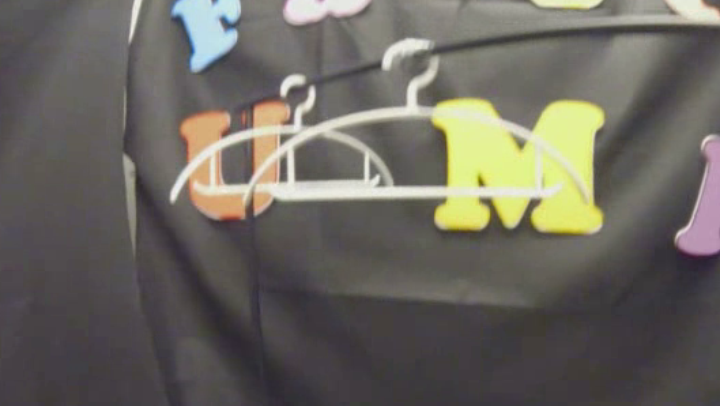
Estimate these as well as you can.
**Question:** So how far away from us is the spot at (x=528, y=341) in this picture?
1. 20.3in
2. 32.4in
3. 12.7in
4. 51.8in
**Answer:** 2. 32.4in

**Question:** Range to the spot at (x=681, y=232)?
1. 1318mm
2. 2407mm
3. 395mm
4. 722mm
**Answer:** 4. 722mm

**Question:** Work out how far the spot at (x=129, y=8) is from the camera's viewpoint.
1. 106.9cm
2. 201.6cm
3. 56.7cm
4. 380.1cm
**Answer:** 1. 106.9cm

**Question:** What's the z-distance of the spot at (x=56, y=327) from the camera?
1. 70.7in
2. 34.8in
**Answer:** 2. 34.8in

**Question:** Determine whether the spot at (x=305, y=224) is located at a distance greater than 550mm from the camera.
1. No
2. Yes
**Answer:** 2. Yes

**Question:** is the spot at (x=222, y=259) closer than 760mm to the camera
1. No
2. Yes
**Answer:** 1. No

